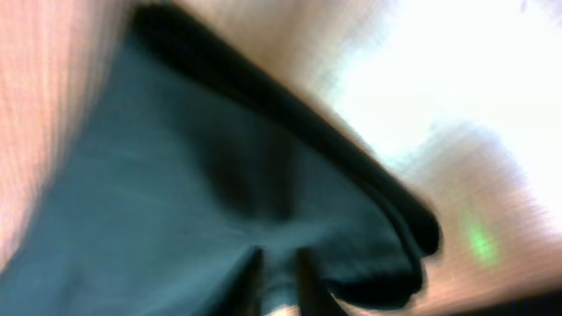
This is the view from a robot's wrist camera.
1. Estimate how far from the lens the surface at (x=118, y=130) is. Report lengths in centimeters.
Estimated at 10.1 centimeters.
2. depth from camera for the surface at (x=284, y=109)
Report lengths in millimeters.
90 millimeters, roughly.
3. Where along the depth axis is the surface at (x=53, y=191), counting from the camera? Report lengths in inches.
5.2 inches from the camera.
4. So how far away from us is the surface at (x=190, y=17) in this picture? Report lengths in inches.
Close to 3.0 inches.
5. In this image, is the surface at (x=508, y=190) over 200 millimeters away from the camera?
No.
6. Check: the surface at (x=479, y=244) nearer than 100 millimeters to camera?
No.
